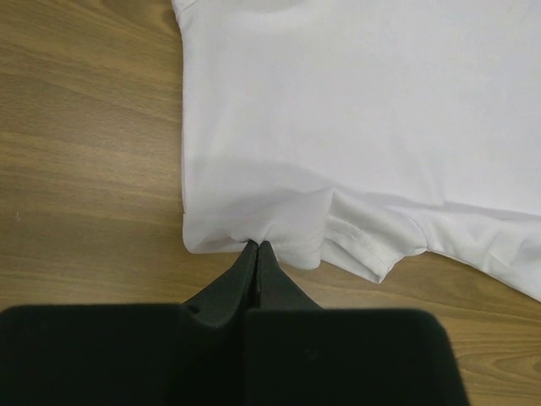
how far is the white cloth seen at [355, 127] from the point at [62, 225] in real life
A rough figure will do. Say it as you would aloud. Two hundred two millimetres
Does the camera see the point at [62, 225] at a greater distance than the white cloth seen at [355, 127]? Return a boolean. False
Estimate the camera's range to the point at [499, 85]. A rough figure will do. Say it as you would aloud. Two hundred seventy-one millimetres
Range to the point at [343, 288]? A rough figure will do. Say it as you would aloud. Two hundred forty-four millimetres
